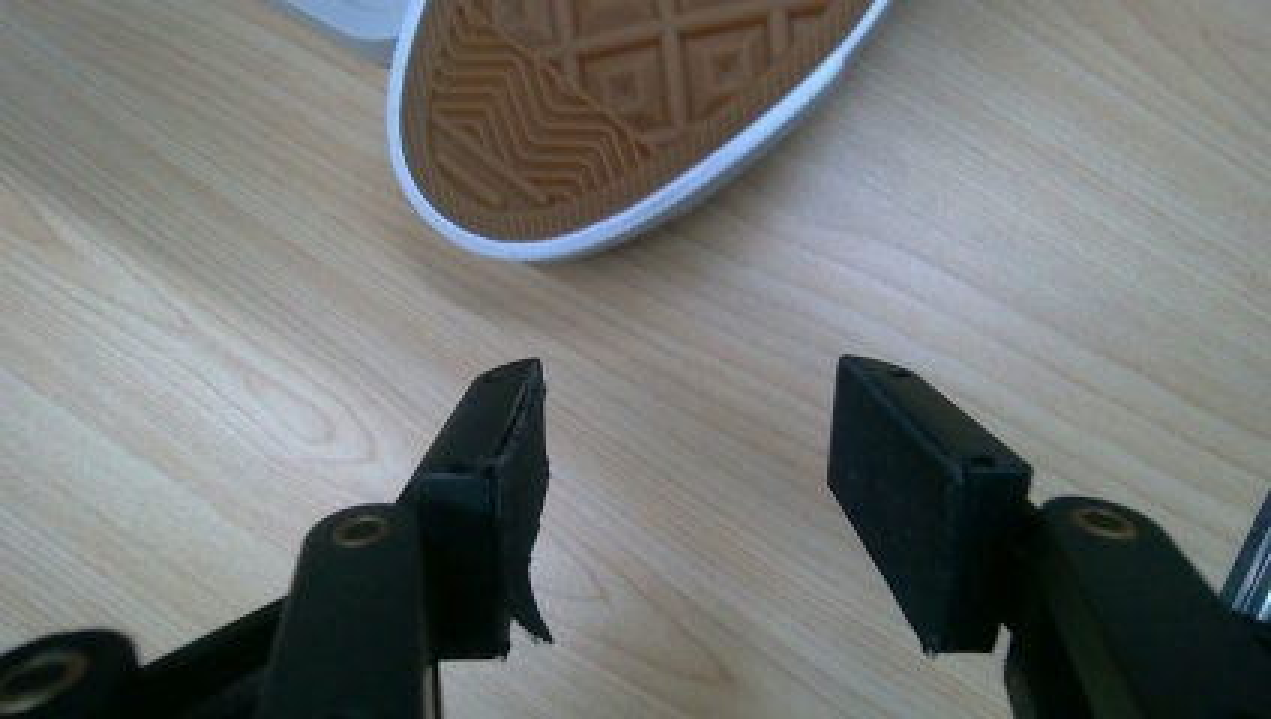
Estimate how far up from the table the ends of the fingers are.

approx. 2.8 inches

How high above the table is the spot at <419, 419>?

approx. 0.0 inches

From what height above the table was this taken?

approx. 7.3 inches

